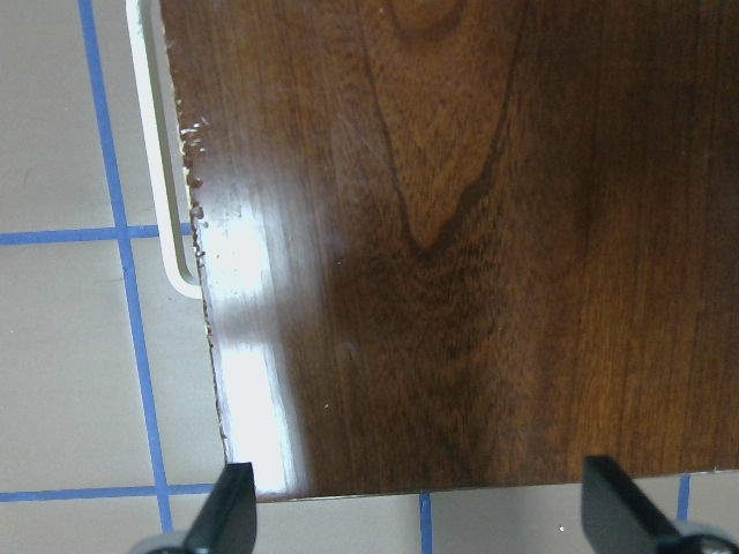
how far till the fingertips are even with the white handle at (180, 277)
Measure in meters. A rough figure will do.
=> approx. 0.13 meters
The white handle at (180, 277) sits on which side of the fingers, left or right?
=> left
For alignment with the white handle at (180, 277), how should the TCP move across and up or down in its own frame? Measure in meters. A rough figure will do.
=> left by 0.12 meters and up by 0.04 meters
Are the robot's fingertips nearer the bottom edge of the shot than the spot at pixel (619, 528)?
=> no
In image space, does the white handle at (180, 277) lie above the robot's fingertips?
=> yes
